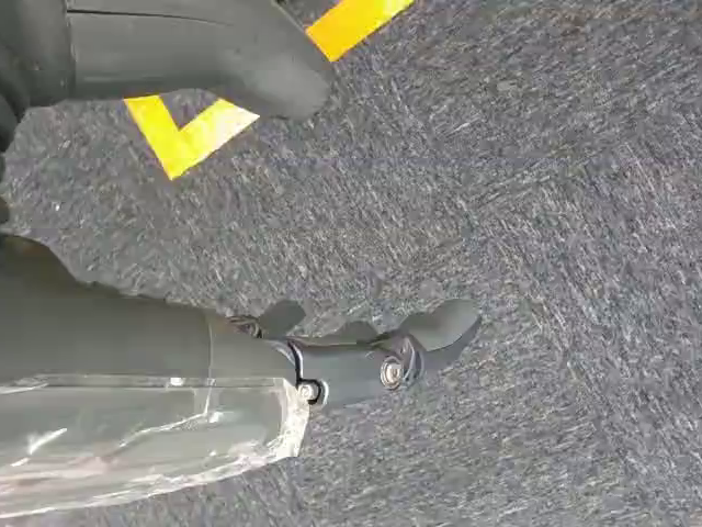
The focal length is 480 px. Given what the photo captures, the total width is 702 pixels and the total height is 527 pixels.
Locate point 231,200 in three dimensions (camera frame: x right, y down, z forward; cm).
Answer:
(-18.6, -9.8, 74.0)

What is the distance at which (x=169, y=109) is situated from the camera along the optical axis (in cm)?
73.7

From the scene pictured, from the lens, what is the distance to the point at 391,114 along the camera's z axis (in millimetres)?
655

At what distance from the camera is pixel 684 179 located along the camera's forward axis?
0.58 metres

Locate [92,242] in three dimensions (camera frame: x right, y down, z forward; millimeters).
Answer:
(-453, -38, 825)

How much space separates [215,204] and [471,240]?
396 mm

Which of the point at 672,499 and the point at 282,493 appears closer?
the point at 672,499

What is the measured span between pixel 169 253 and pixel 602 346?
67.4 centimetres

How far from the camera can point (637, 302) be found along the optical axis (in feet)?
2.04

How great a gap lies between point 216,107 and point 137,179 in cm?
18.7

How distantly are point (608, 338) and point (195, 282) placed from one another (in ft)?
2.06

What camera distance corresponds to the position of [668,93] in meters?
0.57

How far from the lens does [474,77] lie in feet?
2.03

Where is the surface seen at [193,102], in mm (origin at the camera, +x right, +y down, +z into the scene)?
(-242, -247, 725)

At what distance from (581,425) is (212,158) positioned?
26.49 inches

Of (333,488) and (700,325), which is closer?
(700,325)

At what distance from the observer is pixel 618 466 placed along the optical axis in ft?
2.19

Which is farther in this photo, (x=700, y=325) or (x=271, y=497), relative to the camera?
(x=271, y=497)

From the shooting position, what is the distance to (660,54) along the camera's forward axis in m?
0.56

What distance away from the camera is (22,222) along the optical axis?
85.8 cm

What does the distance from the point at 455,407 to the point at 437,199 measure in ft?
1.03
